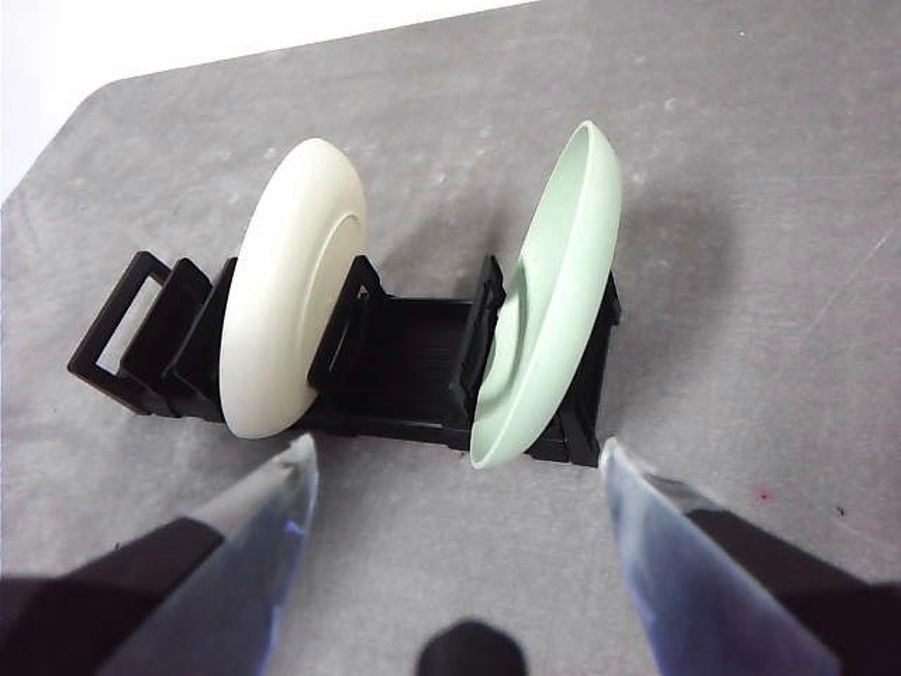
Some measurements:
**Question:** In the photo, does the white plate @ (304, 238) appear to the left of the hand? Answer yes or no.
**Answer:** yes

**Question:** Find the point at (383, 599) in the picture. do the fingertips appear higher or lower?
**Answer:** higher

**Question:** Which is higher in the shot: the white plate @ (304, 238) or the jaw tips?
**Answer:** the white plate @ (304, 238)

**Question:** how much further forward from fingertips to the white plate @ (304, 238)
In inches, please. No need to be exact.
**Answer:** 9

